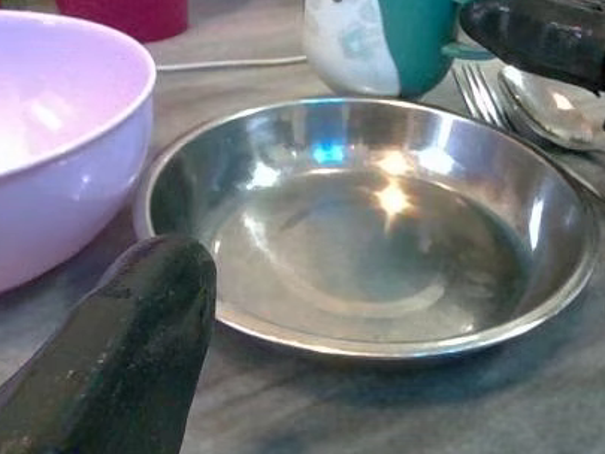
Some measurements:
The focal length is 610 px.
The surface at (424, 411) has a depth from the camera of 17.7cm.
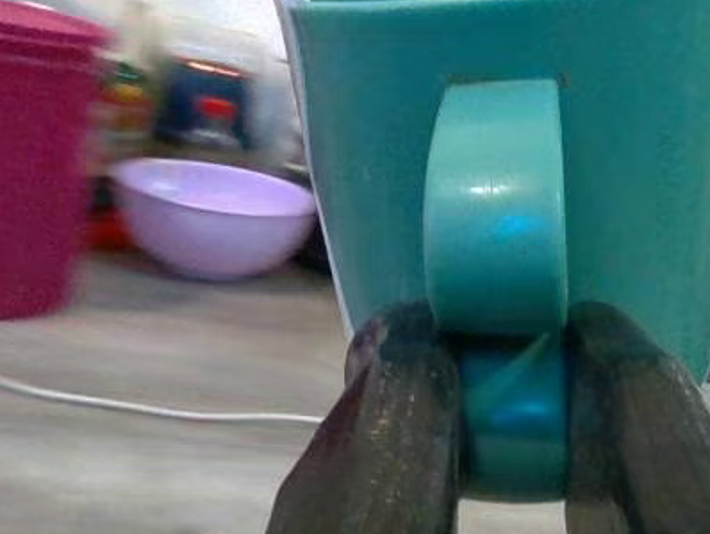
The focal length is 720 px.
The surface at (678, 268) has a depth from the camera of 11.4cm.
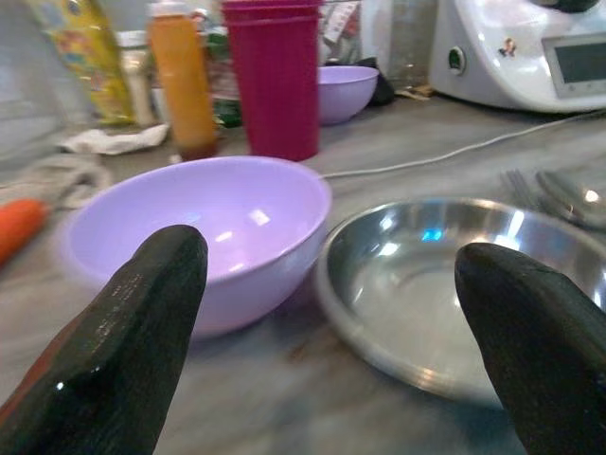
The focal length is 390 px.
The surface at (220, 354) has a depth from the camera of 19.7cm.
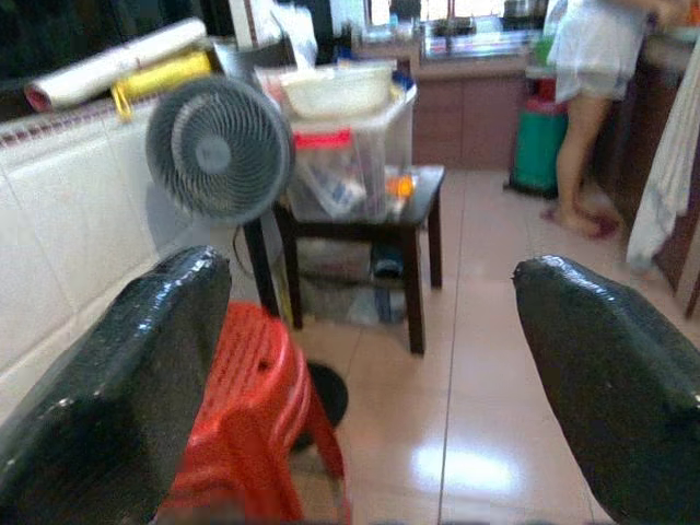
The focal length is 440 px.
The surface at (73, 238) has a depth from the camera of 68.7cm.
